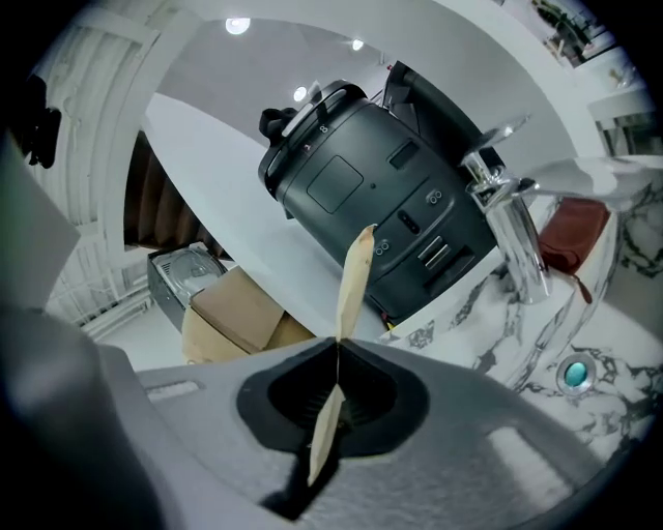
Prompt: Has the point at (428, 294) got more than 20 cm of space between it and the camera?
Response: yes

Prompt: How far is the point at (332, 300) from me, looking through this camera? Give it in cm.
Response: about 65.5 cm

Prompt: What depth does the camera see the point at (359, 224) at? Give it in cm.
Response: about 48.8 cm

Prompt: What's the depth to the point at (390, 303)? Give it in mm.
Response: about 579 mm

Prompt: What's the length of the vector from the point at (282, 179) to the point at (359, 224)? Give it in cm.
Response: about 31.8 cm

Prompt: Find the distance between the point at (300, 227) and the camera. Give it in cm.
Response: about 98.2 cm

